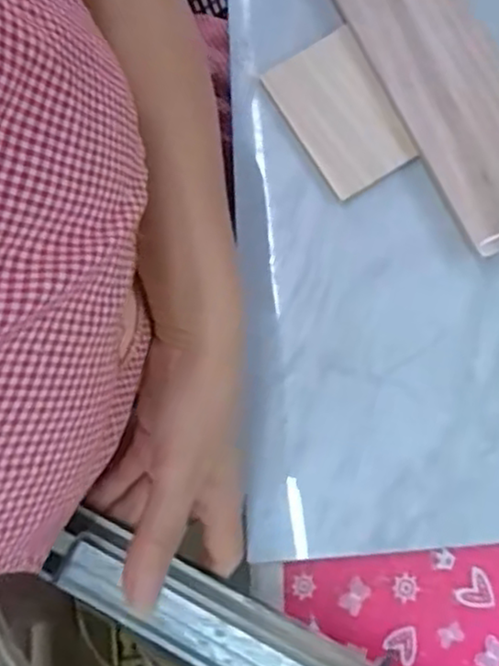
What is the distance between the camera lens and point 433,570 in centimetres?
42.0

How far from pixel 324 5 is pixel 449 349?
25.9 centimetres

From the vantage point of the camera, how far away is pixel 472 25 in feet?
1.449

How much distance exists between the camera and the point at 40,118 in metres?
0.243

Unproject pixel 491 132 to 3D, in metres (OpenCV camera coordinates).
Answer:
(0.162, -0.134, 0.422)

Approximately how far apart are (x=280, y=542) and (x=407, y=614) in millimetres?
87

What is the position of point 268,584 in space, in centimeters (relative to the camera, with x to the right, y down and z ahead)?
(1.6, 14.5, 43.2)

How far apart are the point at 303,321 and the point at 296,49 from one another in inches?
7.55

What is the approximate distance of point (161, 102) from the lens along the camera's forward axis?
336 mm

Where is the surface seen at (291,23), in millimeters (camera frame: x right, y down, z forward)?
(30, -221, 461)

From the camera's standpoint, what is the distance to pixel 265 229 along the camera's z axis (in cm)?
46.0

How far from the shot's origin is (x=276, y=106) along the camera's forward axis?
1.494ft

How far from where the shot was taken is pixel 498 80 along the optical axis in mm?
429

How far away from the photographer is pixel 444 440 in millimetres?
420

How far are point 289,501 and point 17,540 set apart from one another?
0.602 feet

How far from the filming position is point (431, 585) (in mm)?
420
